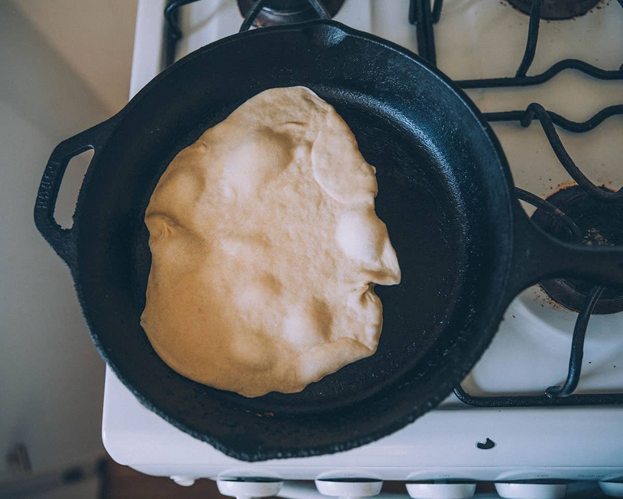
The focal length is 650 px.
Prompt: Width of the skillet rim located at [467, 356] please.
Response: Around 10 inches.

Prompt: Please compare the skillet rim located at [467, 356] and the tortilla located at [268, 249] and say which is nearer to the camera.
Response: The skillet rim.

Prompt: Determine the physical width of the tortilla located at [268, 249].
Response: Around 7 inches.

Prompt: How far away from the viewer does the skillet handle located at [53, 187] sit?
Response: Around 16 inches.

